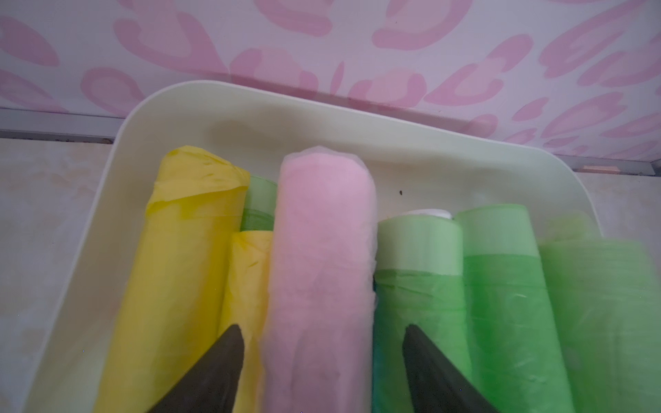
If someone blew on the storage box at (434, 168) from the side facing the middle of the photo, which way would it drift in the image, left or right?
right
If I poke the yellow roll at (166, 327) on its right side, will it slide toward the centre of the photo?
no
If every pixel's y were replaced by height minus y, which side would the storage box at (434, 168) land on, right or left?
right
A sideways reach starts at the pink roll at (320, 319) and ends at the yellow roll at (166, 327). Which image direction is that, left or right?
left
